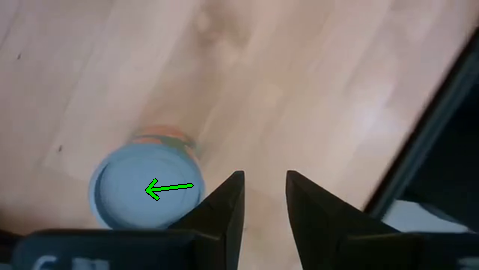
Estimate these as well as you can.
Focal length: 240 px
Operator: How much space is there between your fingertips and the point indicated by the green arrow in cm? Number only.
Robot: 6.9
